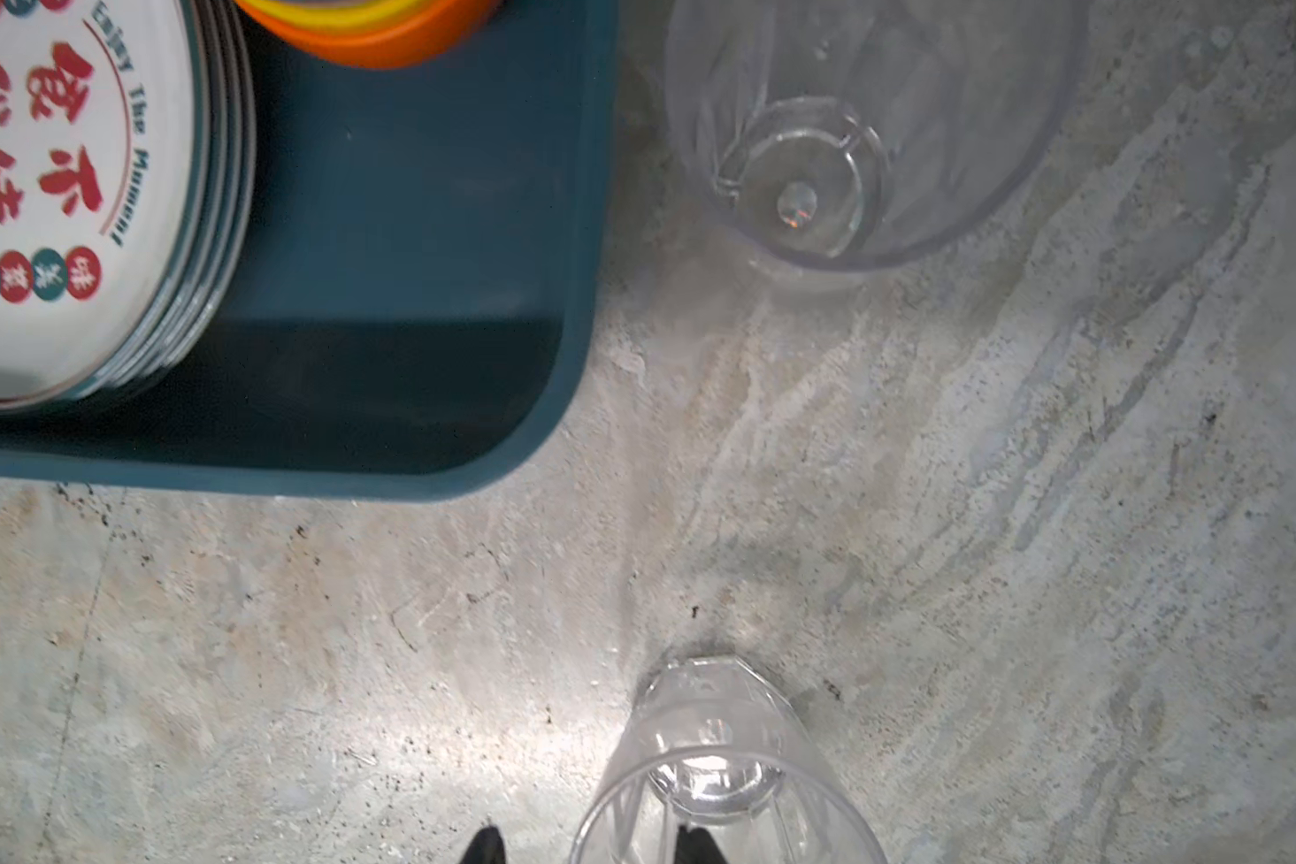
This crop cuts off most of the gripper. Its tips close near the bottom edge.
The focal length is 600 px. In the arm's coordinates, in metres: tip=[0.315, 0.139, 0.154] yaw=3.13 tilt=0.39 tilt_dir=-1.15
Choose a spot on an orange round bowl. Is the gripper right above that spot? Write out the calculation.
Orange round bowl: at (407, 43)
Spot straight below the gripper: (645, 610)
Error right in the image ≈ -0.066 m
Error up in the image ≈ 0.170 m
Image right, in the arm's axes = (cos(yaw), sin(yaw)) = (cos(3.13), sin(3.13)) = (-1.000, 0.012)
Image up, in the arm's axes = (-sin(yaw), cos(yaw)) = (-0.012, -1.000)
Move = error right × image right + error up × image up = -0.066 × (-1.000, 0.012) + 0.170 × (-0.012, -1.000) = (0.064, -0.171) m
Target = tip + move = (0.315, 0.139) + (0.064, -0.171) = (0.379, -0.032) m
Distance to move = √(0.064² + (-0.171)²) = 0.183 m
Lined up (within 0.02 m)? 0.183 ≥ 0.02, so no
